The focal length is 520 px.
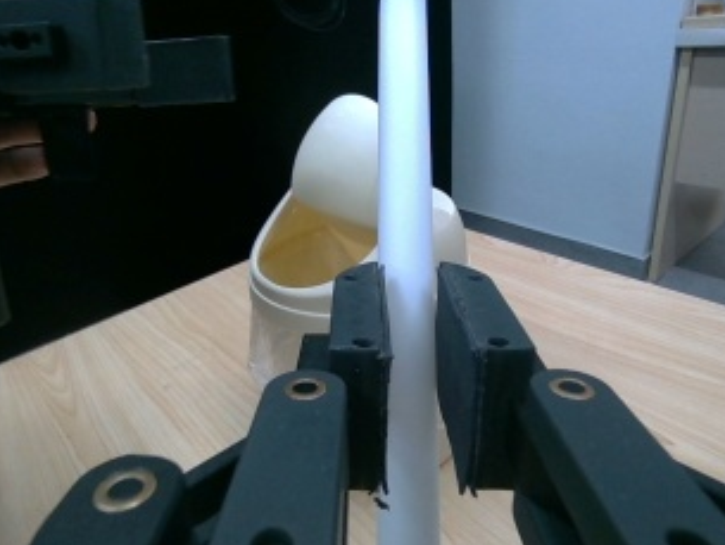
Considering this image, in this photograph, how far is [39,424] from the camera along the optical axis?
0.422 metres

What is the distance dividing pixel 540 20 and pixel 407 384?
165.6 cm

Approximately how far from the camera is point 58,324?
3.407ft

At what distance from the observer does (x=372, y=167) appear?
268 mm

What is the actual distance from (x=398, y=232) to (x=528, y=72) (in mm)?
1665

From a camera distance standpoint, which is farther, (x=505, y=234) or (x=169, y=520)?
(x=505, y=234)

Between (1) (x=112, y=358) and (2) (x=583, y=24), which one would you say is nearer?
(1) (x=112, y=358)

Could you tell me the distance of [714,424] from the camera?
33.7 cm

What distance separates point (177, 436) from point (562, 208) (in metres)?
1.521

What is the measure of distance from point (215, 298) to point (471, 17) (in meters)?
1.452

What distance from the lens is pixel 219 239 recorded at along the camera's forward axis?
1212 mm

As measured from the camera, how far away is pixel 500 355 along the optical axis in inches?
2.64

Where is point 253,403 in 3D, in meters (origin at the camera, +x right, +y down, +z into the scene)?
(-0.088, 0.105, 0.414)

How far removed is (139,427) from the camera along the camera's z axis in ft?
1.329

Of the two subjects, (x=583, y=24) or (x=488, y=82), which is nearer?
(x=583, y=24)

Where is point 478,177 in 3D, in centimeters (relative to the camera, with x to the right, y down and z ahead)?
(42.1, -34.4, 186.7)

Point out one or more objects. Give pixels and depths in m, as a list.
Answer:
- bin [338, 165]: 0.278 m

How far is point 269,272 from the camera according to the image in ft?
1.045
